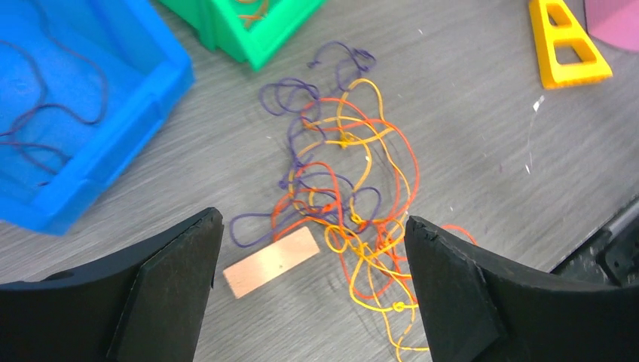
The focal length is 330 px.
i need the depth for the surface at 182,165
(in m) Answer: 0.275 m
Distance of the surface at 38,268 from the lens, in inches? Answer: 9.2 in
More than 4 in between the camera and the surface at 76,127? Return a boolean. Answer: True
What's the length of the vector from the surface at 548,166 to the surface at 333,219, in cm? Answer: 26.0 cm
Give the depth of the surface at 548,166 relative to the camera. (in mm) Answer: 363 mm
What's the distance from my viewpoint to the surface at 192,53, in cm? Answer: 30.2 cm
